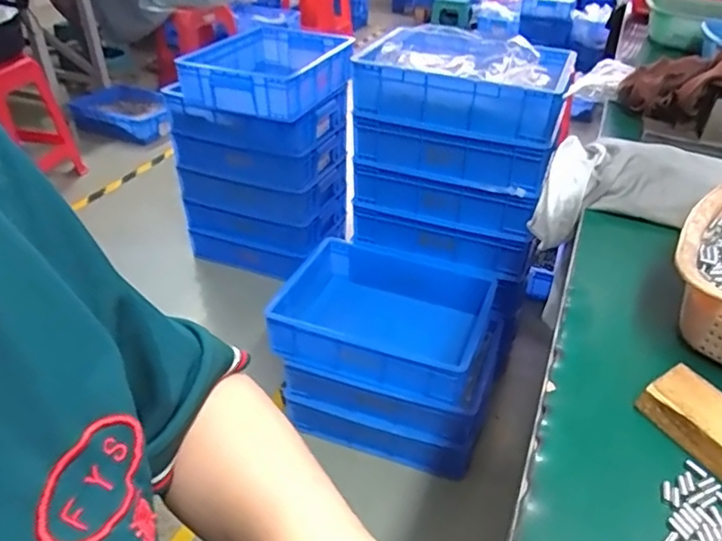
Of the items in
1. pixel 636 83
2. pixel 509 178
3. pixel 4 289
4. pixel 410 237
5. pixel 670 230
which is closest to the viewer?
pixel 4 289

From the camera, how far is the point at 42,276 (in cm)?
21.2

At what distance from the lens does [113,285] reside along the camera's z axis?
0.261 metres

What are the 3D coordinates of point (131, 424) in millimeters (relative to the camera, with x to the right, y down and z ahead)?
(-85, 57, 224)

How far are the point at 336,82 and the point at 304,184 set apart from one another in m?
0.280

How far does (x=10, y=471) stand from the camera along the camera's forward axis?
0.617 feet

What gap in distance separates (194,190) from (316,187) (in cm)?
32.6

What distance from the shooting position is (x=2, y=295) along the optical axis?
199 millimetres

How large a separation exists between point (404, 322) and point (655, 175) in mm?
764

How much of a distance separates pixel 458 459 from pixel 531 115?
0.693 m

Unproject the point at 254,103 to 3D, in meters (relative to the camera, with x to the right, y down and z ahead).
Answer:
(-0.239, -0.378, 1.342)

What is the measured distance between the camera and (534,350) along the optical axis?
153.0 centimetres

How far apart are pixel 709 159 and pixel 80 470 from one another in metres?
0.723

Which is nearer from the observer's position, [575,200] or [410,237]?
[575,200]

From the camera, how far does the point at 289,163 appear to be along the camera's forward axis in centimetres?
148.5

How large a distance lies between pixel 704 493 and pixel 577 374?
0.112m

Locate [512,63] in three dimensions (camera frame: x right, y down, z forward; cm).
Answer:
(29.4, -40.1, 110.1)

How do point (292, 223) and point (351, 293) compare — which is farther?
point (292, 223)

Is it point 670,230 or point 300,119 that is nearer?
point 670,230

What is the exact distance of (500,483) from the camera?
1.238 meters

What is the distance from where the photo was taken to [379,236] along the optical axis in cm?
129.1

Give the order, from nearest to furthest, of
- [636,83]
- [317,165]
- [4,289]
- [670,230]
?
1. [4,289]
2. [670,230]
3. [636,83]
4. [317,165]

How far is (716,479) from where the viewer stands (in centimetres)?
33.3
